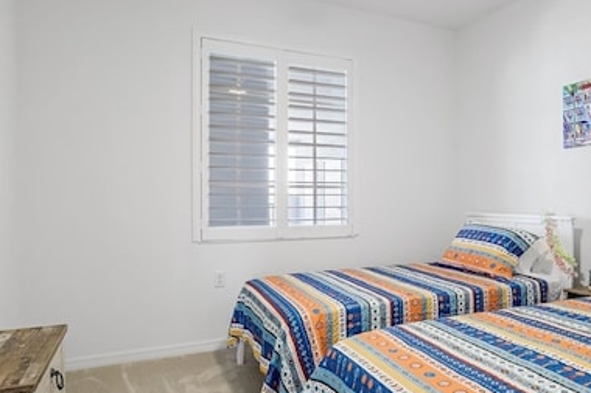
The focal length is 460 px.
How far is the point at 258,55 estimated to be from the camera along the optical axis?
3.67 meters

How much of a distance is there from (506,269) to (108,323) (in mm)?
2741

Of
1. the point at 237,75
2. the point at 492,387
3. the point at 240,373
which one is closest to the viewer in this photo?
the point at 492,387

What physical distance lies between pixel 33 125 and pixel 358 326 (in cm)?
244

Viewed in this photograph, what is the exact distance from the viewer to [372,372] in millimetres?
1568

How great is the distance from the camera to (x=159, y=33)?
11.3 ft

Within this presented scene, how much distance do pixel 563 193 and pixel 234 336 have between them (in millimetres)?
2556

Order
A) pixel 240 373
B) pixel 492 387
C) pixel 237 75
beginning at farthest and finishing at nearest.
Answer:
pixel 237 75
pixel 240 373
pixel 492 387

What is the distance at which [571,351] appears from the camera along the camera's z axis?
1576 mm

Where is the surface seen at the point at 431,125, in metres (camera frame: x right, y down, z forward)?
(1.31, -0.68, 4.25)

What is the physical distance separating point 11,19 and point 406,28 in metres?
2.99

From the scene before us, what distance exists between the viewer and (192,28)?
11.5ft

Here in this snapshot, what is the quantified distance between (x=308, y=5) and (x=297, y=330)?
8.98 ft

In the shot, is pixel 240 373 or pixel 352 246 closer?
pixel 240 373

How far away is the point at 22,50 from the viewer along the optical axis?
10.4ft

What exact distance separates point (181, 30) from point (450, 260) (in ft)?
8.61

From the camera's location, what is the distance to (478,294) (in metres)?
2.59

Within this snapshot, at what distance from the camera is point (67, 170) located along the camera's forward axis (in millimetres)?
3255

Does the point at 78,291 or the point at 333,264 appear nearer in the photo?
the point at 78,291

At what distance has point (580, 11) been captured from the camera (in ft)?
9.96

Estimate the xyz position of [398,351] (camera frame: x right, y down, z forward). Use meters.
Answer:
(0.40, 0.59, 1.70)

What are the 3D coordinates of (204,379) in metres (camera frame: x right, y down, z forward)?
(-0.56, 1.17, 3.00)
